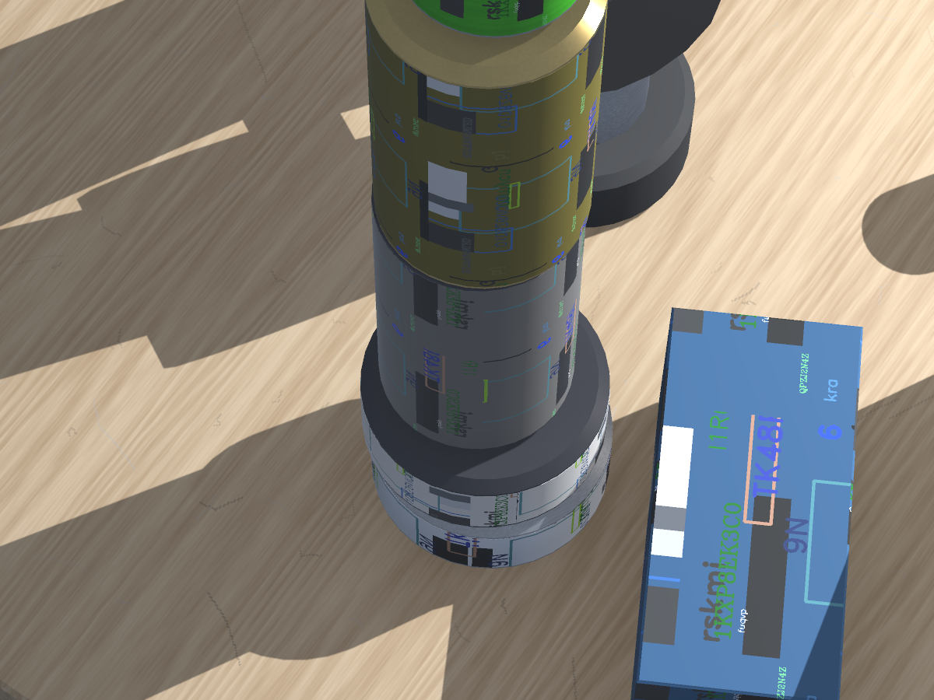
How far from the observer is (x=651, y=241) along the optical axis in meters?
1.16

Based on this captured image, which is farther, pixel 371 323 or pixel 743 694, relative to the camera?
pixel 371 323

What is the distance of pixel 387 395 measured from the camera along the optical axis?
3.415 ft

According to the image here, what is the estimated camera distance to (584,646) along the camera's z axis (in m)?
1.08

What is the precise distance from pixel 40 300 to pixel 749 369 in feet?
0.89

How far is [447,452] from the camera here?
1.04 metres

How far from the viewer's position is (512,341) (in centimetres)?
96.8

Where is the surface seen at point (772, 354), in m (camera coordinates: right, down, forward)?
(0.103, 0.001, 1.052)

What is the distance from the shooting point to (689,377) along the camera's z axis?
104.8cm

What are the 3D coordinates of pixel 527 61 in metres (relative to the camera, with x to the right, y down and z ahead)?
(0.016, -0.077, 0.822)

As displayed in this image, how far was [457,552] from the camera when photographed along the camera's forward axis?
1084 millimetres

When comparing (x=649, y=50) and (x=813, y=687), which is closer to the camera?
(x=813, y=687)

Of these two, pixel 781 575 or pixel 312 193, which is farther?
pixel 312 193

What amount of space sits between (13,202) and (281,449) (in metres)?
0.14

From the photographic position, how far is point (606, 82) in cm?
107.4

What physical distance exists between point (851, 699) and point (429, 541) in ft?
0.51

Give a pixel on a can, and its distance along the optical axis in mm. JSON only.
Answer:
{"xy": [482, 141], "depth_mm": 848}

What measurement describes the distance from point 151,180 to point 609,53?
20.3cm
